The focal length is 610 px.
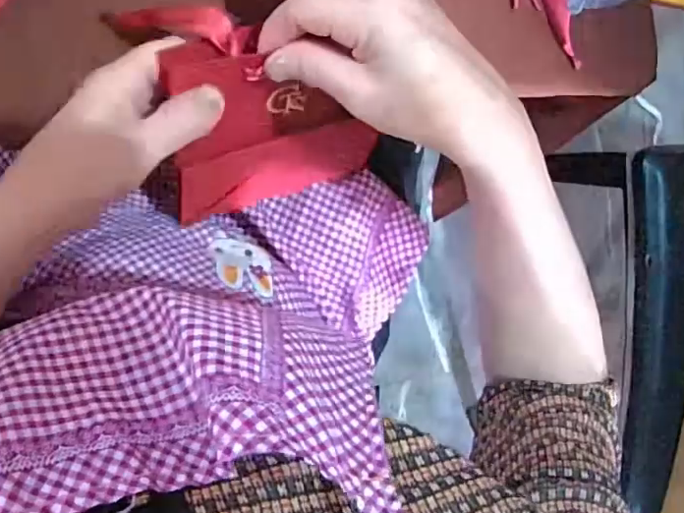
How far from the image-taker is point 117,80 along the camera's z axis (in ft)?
0.886

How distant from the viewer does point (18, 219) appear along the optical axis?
24.6cm

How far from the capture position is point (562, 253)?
320 mm

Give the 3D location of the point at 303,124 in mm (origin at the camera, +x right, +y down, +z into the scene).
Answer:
(-21, -80, 363)

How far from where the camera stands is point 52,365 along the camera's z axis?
0.745ft

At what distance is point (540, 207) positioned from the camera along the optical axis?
303mm

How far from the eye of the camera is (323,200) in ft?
1.410

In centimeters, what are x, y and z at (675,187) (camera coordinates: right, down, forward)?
(36.3, -7.9, 57.6)

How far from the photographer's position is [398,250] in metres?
0.454

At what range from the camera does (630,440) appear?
64.3 centimetres

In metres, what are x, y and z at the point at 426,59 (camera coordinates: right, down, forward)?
(0.039, -0.084, 0.252)

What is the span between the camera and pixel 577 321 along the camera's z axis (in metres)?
0.334

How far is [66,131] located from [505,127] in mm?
203
